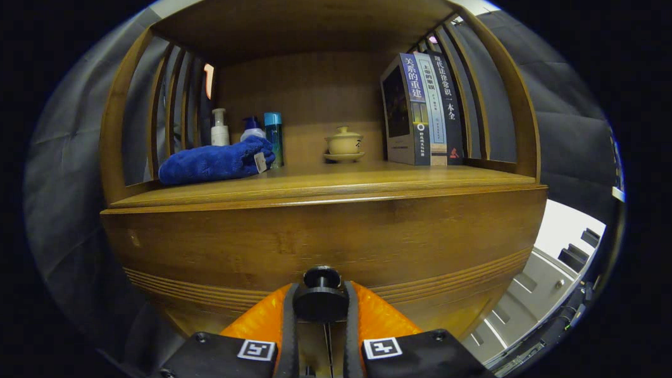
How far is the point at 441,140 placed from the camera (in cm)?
33.5

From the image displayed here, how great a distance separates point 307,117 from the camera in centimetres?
52.4

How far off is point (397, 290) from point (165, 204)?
9.65 inches

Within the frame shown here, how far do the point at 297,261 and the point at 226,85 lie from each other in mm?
608

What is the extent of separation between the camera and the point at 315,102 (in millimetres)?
516

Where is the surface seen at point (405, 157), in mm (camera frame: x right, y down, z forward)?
(136, -72, 384)

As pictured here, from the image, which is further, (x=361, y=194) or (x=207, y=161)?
(x=207, y=161)

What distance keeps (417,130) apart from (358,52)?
39.6 cm

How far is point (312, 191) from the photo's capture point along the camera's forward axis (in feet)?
0.518

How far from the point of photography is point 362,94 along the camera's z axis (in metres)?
0.521

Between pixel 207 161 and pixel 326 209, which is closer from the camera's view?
pixel 326 209

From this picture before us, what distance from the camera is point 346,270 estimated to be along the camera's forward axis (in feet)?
0.524

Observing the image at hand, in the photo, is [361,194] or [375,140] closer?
[361,194]

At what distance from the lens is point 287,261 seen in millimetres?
156

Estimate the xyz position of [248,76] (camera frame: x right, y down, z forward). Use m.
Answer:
(-0.245, -0.386, 0.481)

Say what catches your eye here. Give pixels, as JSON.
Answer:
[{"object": "drawer knob", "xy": [320, 278]}]

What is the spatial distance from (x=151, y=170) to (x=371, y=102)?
1.809ft

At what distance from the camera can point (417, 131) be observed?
331 mm
